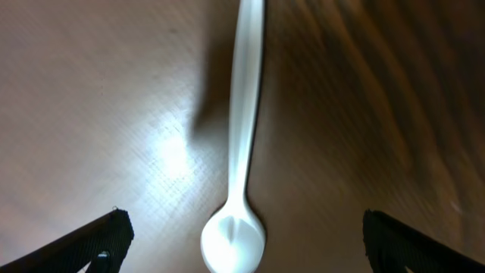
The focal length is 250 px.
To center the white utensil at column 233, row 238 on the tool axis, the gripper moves 0.6 cm to the left and 4.4 cm down.
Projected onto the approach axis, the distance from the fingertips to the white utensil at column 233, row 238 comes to 3.2 cm.
